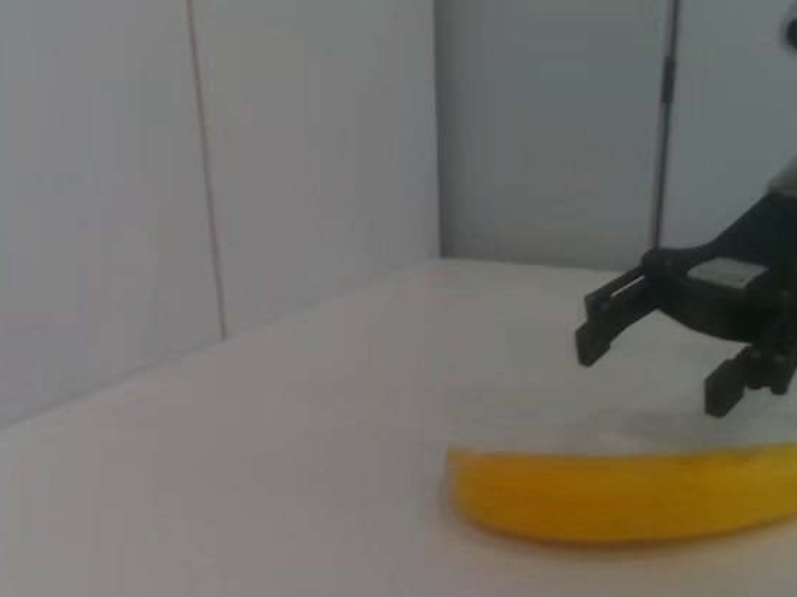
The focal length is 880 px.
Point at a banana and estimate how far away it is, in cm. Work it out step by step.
Position in the image: (644, 490)
Opposite edges: (645, 456), (647, 543)
Apparent span = √((647 − 645)² + (543 − 456)²) = 87 px
Physical span ≈ 3.7 cm
Distance = focal length × physical span / apparent span = 880 × 3.7 / 87 = 37.4 cm
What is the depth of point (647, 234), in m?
0.92
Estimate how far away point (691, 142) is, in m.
0.87
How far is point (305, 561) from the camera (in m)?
0.39
